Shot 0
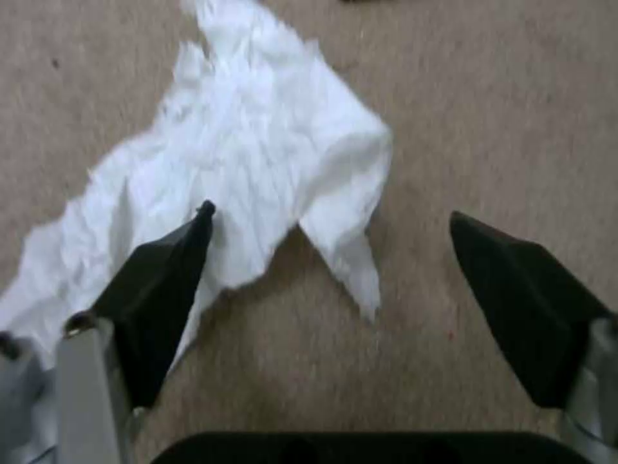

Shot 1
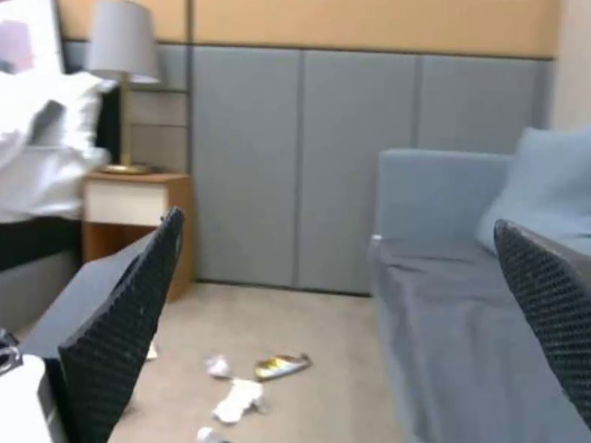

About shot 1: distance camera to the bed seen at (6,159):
124.0 cm
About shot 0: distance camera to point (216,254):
13.3 cm
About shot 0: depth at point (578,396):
7.5 cm
